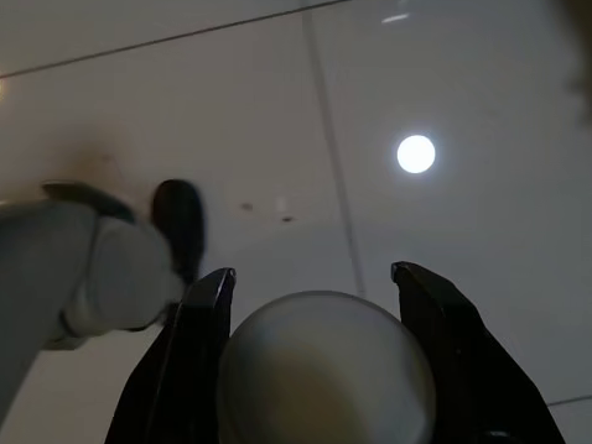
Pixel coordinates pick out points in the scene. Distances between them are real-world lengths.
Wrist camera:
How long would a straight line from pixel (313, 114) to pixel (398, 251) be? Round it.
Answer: around 0.20 meters
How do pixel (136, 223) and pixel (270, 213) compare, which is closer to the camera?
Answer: pixel (136, 223)
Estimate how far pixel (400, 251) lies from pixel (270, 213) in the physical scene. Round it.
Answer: around 0.17 meters
